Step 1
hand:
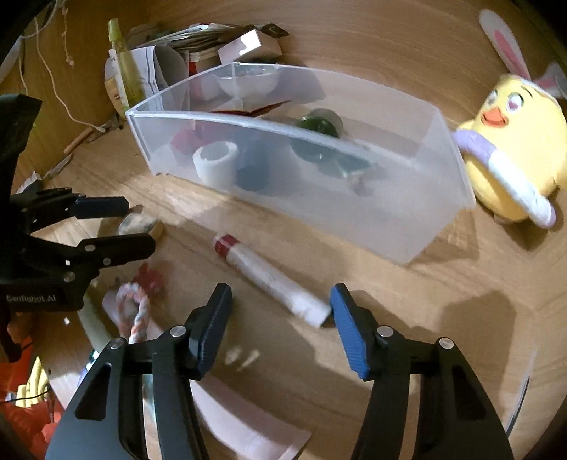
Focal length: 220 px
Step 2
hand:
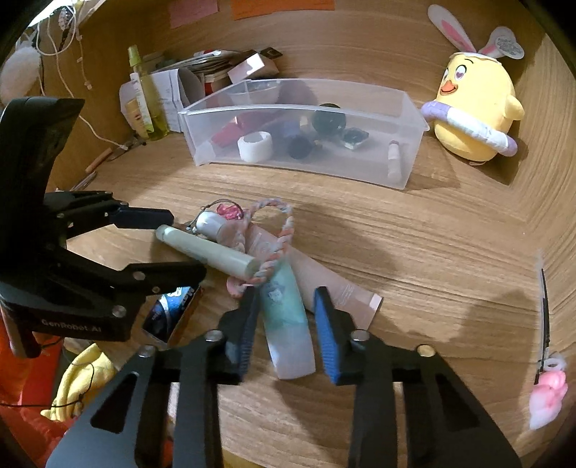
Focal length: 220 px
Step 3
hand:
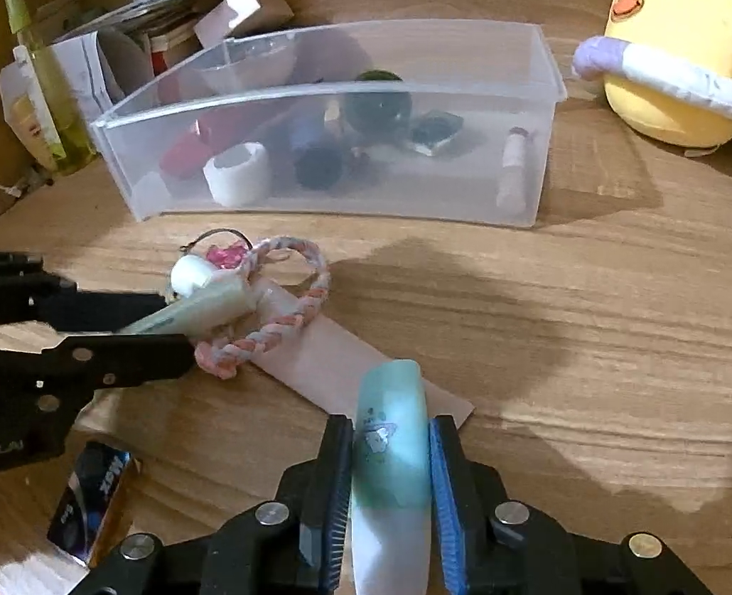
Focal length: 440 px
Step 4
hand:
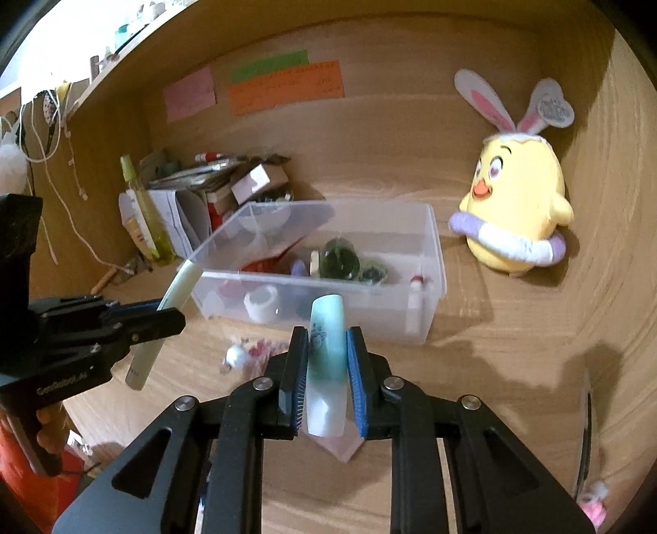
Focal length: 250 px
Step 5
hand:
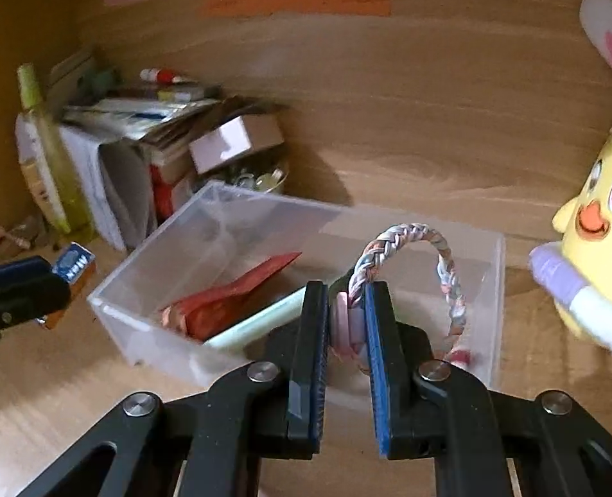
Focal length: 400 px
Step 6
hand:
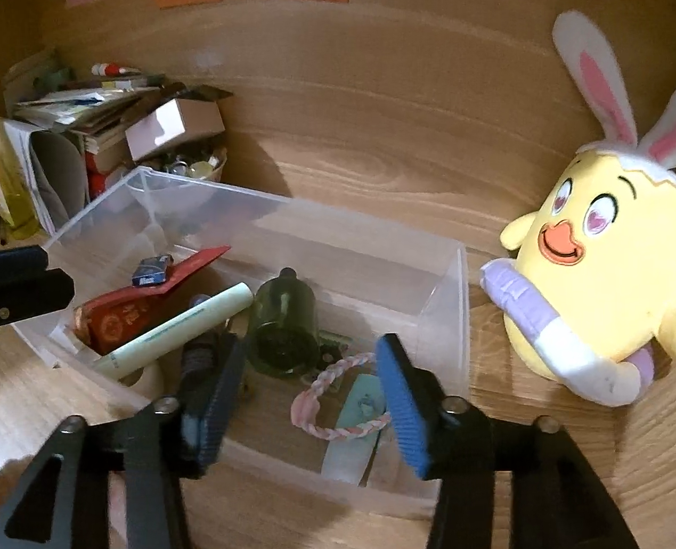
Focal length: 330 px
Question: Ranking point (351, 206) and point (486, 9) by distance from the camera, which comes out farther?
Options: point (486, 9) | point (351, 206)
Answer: point (351, 206)

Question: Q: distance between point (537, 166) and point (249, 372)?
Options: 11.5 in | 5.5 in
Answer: 11.5 in

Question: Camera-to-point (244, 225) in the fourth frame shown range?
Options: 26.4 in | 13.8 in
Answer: 13.8 in

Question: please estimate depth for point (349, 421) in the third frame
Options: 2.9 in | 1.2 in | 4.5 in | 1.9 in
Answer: 4.5 in

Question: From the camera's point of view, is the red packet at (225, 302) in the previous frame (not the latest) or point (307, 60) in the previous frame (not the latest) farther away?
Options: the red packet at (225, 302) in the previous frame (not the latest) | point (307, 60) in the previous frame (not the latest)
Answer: point (307, 60) in the previous frame (not the latest)

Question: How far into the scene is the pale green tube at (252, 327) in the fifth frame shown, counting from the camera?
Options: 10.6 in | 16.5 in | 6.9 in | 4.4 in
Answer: 10.6 in

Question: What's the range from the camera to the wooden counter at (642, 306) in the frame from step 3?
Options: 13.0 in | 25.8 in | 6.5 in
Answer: 6.5 in

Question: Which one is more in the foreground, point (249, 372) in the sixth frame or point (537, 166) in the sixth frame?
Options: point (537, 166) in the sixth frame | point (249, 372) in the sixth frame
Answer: point (249, 372) in the sixth frame

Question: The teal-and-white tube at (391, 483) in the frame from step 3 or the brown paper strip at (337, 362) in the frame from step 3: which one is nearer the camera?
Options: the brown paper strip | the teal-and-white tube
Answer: the teal-and-white tube

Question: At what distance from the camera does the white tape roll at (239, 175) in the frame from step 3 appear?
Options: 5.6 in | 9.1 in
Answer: 9.1 in

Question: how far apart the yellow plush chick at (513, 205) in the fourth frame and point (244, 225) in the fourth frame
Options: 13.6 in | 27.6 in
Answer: 13.6 in

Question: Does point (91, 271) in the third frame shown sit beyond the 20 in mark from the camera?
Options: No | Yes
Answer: No

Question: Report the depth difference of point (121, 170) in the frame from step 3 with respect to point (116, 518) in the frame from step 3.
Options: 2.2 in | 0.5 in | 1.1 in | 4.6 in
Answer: 4.6 in

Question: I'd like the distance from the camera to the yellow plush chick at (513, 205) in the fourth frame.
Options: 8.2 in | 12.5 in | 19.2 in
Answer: 8.2 in

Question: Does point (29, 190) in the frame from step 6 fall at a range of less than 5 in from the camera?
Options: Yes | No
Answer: No

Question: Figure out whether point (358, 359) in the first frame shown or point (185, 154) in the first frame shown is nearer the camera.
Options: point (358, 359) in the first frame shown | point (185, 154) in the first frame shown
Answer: point (358, 359) in the first frame shown

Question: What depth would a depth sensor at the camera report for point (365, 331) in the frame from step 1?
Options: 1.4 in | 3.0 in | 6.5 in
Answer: 3.0 in

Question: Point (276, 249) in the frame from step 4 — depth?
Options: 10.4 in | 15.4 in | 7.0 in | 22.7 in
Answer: 15.4 in

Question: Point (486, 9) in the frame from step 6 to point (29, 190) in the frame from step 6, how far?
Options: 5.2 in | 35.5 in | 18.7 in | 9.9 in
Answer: 18.7 in

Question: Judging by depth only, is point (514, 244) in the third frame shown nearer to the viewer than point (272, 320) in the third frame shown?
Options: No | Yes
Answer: No

